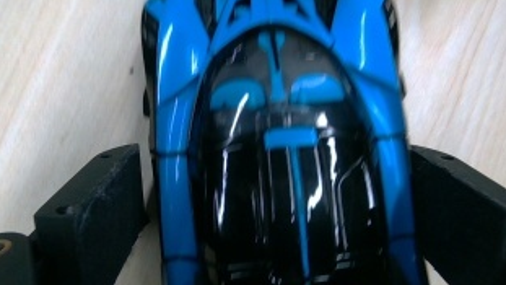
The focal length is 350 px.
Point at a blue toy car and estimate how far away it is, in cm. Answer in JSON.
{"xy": [293, 261], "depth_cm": 6.8}
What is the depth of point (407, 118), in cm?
11.3
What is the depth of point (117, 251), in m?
0.077
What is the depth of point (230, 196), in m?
0.073
